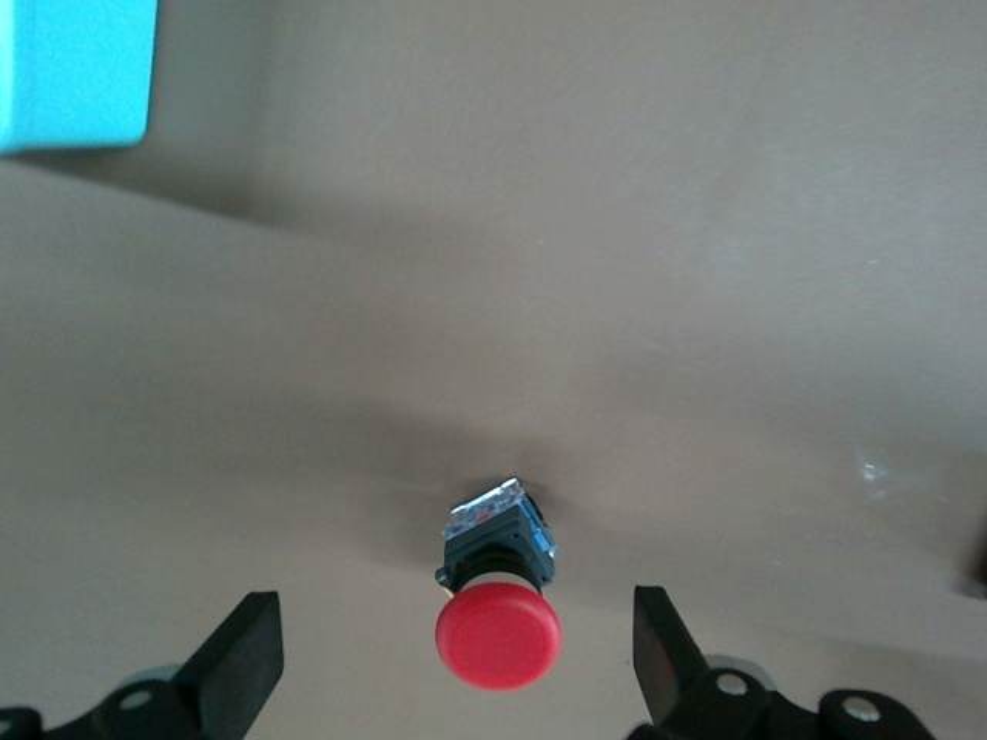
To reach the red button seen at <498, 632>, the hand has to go right.
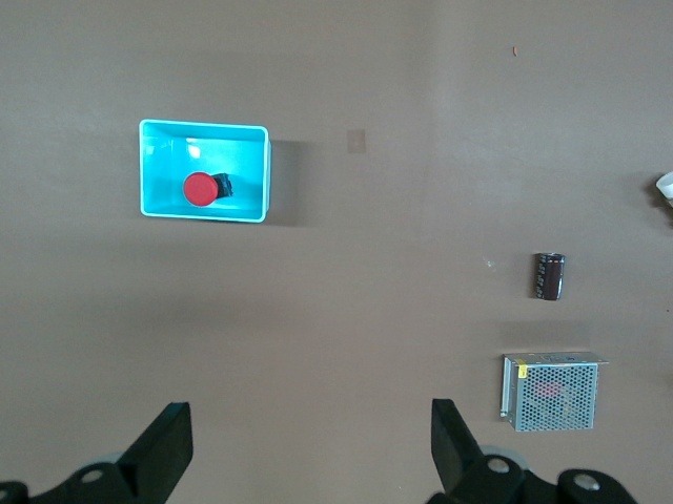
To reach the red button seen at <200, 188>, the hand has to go left.
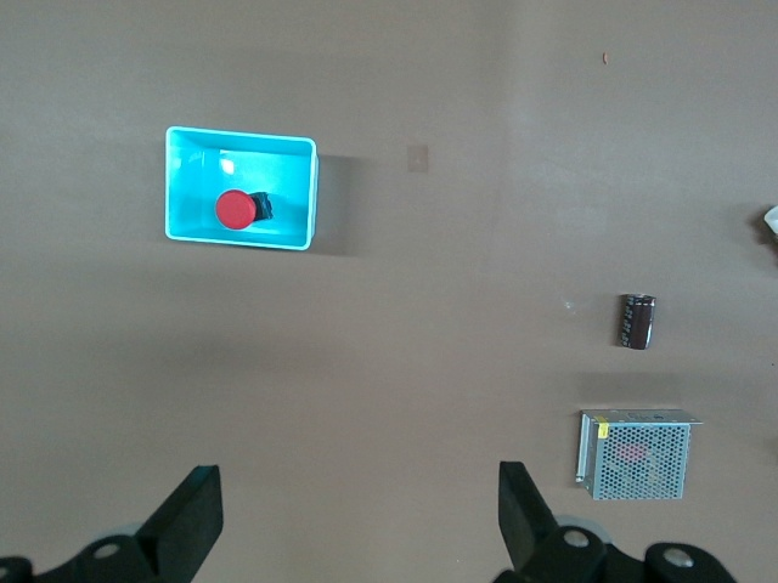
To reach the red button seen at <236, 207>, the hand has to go left.
